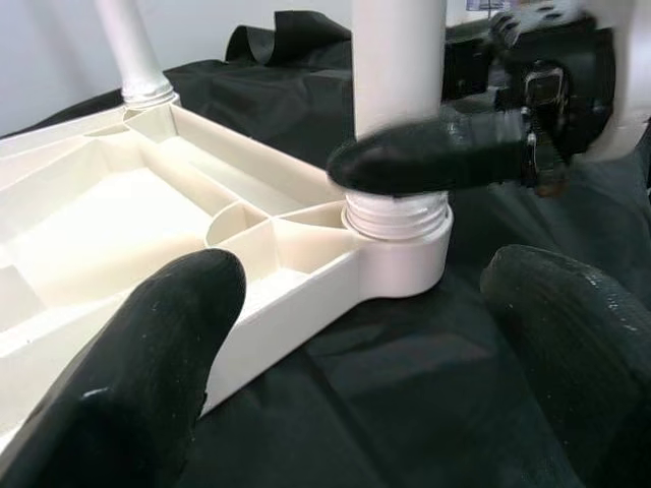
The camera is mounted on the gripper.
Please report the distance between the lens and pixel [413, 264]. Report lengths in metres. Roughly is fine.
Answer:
0.20 m
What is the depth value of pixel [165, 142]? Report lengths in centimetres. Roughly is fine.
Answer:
37 cm
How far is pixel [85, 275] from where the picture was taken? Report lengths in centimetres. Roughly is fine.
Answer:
22 cm
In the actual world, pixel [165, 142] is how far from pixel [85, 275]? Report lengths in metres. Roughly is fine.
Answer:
0.19 m
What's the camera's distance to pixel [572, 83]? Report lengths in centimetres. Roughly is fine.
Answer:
14 cm
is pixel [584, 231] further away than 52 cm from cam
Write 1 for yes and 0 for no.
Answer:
0
